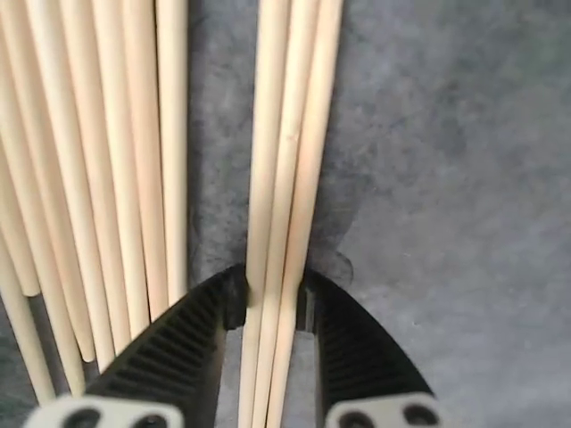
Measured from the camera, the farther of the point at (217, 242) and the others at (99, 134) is the point at (217, 242).
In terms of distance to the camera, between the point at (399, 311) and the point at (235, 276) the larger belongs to the point at (399, 311).
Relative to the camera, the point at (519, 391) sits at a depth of seven inches.
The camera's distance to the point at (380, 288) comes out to five inches.
